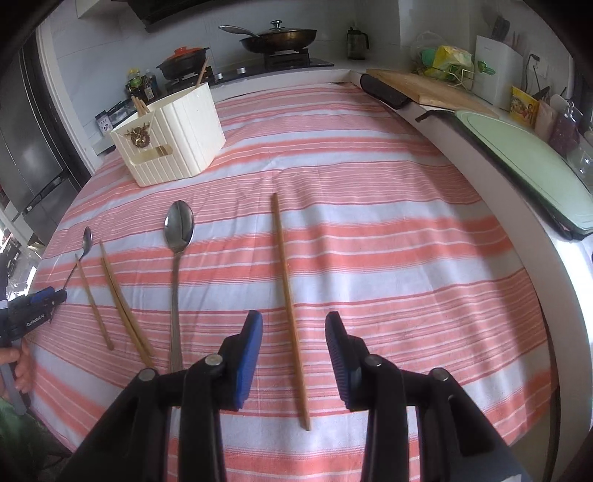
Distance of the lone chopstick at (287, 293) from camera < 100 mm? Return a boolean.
False

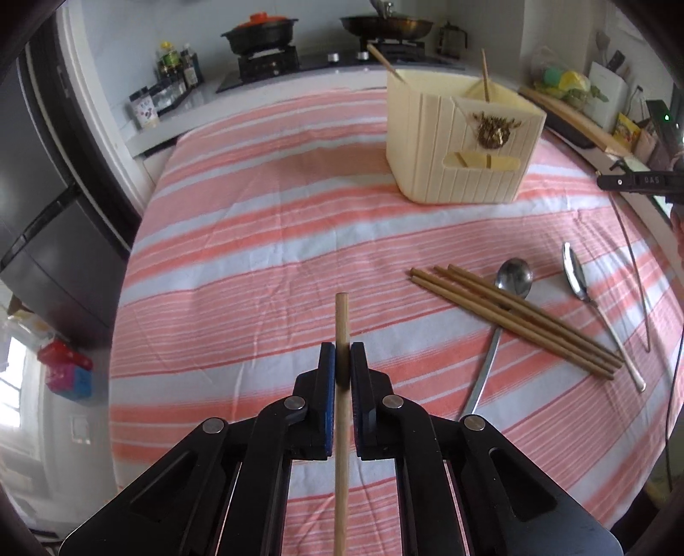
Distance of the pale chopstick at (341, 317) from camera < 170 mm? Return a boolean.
True

